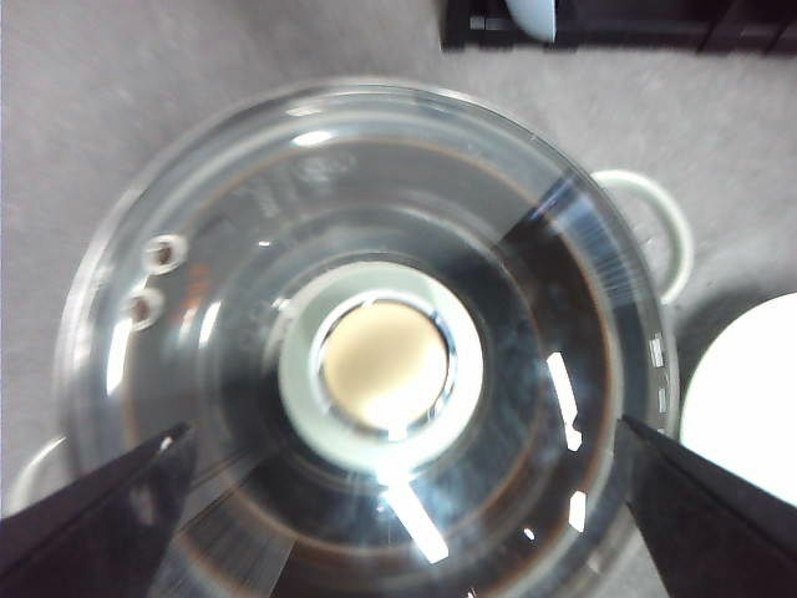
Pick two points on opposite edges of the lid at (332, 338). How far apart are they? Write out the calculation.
Physical span ≈ 24.7 cm
Edges: (60, 338), (668, 338)
Span in the image = 668 - 60 = 608 px
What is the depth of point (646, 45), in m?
0.411
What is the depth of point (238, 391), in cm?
29.5
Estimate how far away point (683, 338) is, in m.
0.384
